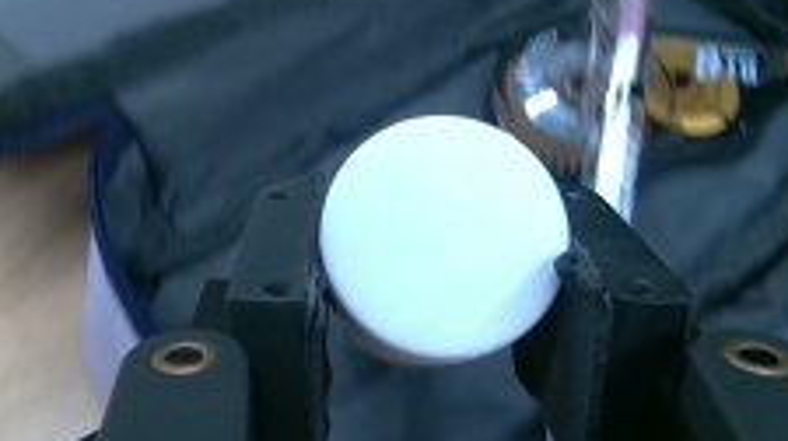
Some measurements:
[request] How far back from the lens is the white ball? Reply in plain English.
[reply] Somewhere near 9.2 cm.
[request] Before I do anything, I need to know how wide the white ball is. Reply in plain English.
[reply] I'd put it at 2.9 cm.
